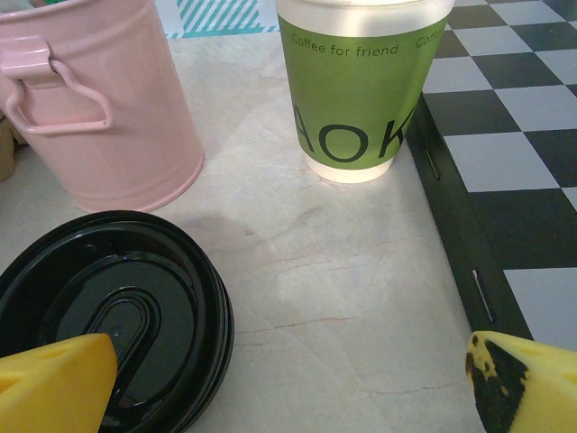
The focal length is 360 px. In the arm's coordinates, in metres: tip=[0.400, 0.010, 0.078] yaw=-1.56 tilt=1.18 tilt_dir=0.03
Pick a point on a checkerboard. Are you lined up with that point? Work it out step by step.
Checkerboard: at (499, 92)
Spot straight below the gripper: (298, 413)
Offset right in the image ≈ 0.123 m
Offset up in the image ≈ 0.152 m
Image right, in the arm's axes = (cos(yaw), sin(yaw)) = (cos(-1.56), sin(-1.56)) = (0.011, -1.000)
Image up, in the arm's axes = (-sin(yaw), cos(yaw)) = (1.000, 0.011)
Move = offset right * image right + offset up * image up = 0.123 * (0.011, -1.000) + 0.152 * (1.000, 0.011) = (0.153, -0.121) m
Target = tip + move = (0.400, 0.010) + (0.153, -0.121) = (0.553, -0.111) m
Length of the move = sqrt(0.153^2 + (-0.121)^2) = 0.195 m
Lined up (within 0.02 m)? 0.195 >= 0.02, so no
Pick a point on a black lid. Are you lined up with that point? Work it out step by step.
Black lid: at (121, 274)
Spot straight below the gripper: (298, 413)
Offset right in the image ≈ -0.073 m
Offset up in the image ≈ 0.047 m
Image right, in the arm's axes = (cos(yaw), sin(yaw)) = (cos(-1.56), sin(-1.56)) = (0.011, -1.000)
Image up, in the arm's axes = (-sin(yaw), cos(yaw)) = (1.000, 0.011)
Move = offset right * image right + offset up * image up = -0.073 * (0.011, -1.000) + 0.047 * (1.000, 0.011) = (0.046, 0.074) m
Target = tip + move = (0.400, 0.010) + (0.046, 0.074) = (0.446, 0.084) m
Length of the move = sqrt(0.046^2 + 0.074^2) = 0.087 m
Lined up (within 0.02 m)? 0.087 >= 0.02, so no
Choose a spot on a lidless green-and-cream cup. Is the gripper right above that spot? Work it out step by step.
Lidless green-and-cream cup: at (359, 56)
Spot straight below the gripper: (298, 413)
Offset right in the image ≈ 0.032 m
Offset up in the image ≈ 0.115 m
Image right, in the arm's axes = (cos(yaw), sin(yaw)) = (cos(-1.56), sin(-1.56)) = (0.011, -1.000)
Image up, in the arm's axes = (-sin(yaw), cos(yaw)) = (1.000, 0.011)
Move = offset right * image right + offset up * image up = 0.032 * (0.011, -1.000) + 0.115 * (1.000, 0.011) = (0.115, -0.031) m
Target = tip + move = (0.400, 0.010) + (0.115, -0.031) = (0.515, -0.021) m
Length of the move = sqrt(0.115^2 + (-0.031)^2) = 0.119 m
Lined up (within 0.02 m)? 0.119 >= 0.02, so no
